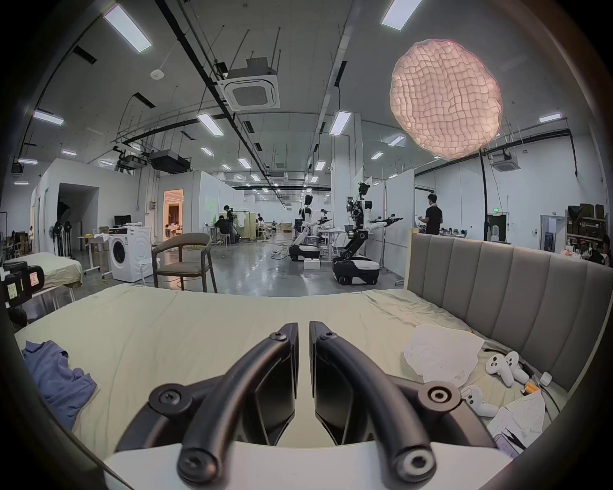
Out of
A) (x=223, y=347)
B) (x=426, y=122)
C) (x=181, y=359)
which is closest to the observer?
(x=181, y=359)

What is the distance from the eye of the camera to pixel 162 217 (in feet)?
19.920

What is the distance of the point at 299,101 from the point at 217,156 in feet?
14.173

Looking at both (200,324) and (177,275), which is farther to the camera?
(177,275)

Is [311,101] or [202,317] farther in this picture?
[311,101]

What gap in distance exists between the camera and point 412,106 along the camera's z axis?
2.873ft

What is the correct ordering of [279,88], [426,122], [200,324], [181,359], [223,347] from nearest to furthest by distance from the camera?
[181,359]
[223,347]
[200,324]
[426,122]
[279,88]

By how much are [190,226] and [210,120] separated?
4438 millimetres

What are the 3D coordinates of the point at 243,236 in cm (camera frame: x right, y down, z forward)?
(-267.0, -36.2, 730.7)

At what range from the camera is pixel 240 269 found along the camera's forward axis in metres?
3.460

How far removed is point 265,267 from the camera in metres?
3.631

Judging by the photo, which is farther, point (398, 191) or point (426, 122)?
point (398, 191)

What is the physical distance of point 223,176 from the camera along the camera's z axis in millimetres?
7528

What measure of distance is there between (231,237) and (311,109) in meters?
5.624

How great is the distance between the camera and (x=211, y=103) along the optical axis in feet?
13.101

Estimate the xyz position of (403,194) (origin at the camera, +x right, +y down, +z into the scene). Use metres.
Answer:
(1.574, -0.836, 2.610)

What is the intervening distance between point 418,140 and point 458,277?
0.996 m

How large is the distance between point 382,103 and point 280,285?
6141 mm

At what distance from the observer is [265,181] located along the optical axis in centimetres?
790.6

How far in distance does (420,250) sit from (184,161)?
26.316 feet

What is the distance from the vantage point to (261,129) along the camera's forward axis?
6.238 meters

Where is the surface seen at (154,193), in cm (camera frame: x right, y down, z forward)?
(-646.5, -219.4, 571.4)

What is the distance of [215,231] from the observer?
22.065 ft
